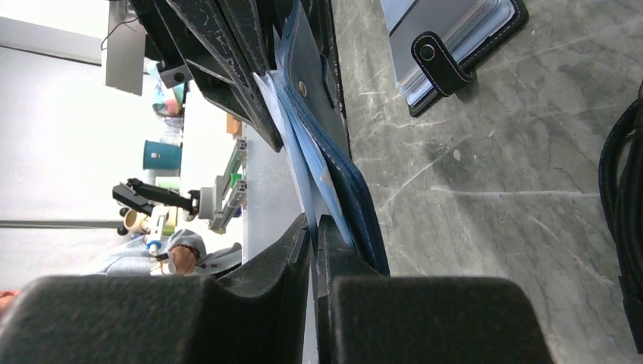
Measured from the camera, the farther of the point at [25, 104] and the point at [431, 230] is the point at [25, 104].
From the camera's viewpoint, the farther of the point at [208, 30] and the point at [72, 163] is the point at [72, 163].
Of the two, the point at [248, 255] and the point at [556, 114], the farther is the point at [248, 255].
The range from the camera to the point at [29, 242] is 2.490 m.
